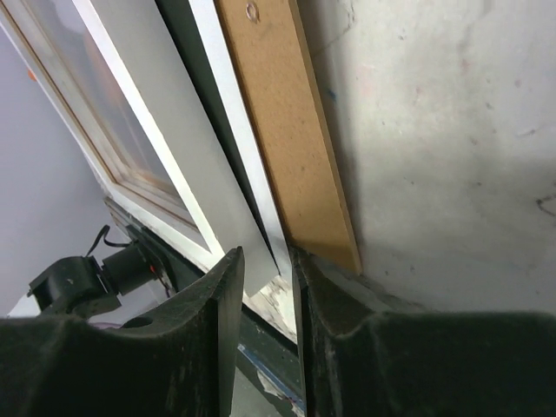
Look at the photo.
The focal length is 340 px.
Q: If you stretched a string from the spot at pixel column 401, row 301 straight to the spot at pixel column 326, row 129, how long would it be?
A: 61 mm
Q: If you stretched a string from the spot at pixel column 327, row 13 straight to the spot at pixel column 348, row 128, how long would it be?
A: 29 mm
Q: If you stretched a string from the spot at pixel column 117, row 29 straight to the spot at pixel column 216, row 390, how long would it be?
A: 116 mm
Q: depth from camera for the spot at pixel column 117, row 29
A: 112 mm
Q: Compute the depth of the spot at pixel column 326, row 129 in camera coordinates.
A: 95 mm
